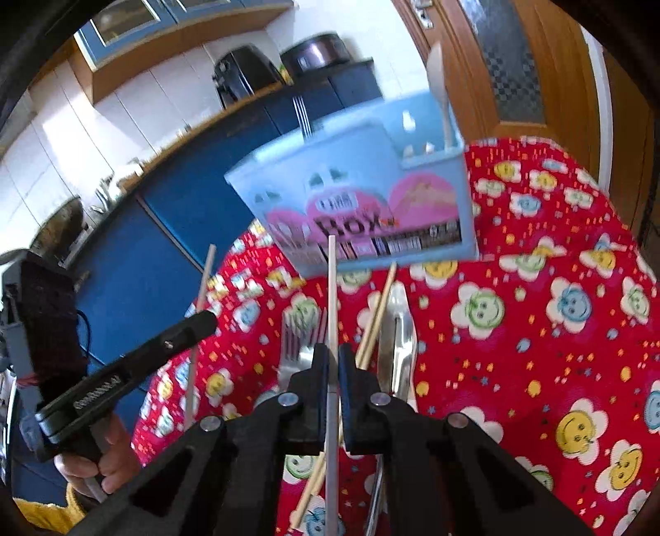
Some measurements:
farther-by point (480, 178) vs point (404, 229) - 74 mm.
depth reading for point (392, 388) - 149 mm.
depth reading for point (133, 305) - 487 mm.
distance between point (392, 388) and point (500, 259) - 126 mm.
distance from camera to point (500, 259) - 163 mm.
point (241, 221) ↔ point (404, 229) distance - 604 mm.
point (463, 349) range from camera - 148 mm.
